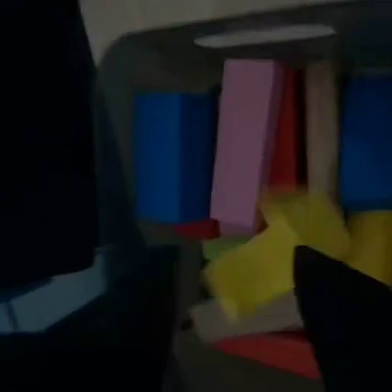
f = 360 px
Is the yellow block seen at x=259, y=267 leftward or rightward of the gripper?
right
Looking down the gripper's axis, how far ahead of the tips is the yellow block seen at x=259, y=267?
4.0 centimeters
